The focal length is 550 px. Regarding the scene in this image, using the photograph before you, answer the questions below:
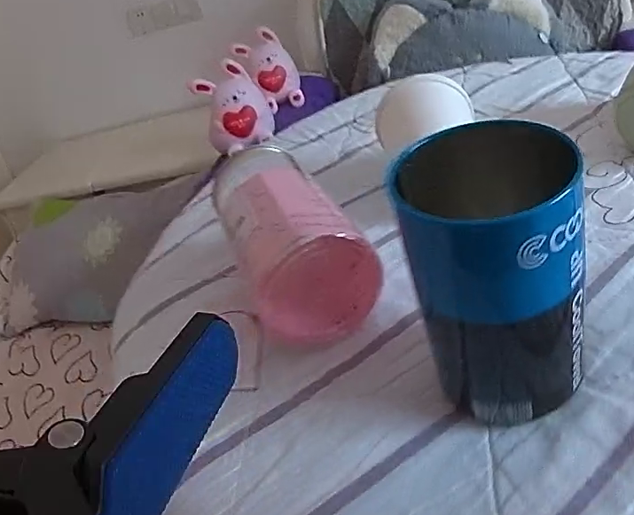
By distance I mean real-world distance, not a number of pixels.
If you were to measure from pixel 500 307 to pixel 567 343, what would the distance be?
0.038 meters

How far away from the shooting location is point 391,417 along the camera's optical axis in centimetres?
23.0

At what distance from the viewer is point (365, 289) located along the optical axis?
0.275 meters

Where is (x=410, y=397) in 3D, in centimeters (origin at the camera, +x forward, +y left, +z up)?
(23.5, -3.8, -6.2)

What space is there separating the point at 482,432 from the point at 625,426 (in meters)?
0.057

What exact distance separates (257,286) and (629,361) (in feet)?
0.557

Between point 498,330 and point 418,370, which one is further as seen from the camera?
point 418,370

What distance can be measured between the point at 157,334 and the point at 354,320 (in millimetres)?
126

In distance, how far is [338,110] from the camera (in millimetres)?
540

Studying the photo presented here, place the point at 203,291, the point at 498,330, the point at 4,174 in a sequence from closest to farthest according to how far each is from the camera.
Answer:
the point at 498,330 → the point at 203,291 → the point at 4,174

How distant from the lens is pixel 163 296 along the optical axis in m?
0.355

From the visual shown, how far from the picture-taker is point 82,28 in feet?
4.907

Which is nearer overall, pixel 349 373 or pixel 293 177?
pixel 349 373

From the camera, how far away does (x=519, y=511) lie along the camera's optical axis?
0.175 metres

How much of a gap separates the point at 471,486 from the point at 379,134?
25.5 centimetres

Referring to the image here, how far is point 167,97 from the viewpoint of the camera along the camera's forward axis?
1566mm

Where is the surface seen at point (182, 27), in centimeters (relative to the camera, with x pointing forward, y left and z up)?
(142.2, 40.8, 61.7)

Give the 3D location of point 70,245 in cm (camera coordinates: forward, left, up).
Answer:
(115.7, 56.4, 0.4)

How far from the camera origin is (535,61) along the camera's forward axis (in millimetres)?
513

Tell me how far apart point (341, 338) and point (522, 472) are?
4.68 inches

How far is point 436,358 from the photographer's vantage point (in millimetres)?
210

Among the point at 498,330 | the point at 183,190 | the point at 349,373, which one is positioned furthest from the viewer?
the point at 183,190

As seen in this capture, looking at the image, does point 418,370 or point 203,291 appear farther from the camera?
point 203,291
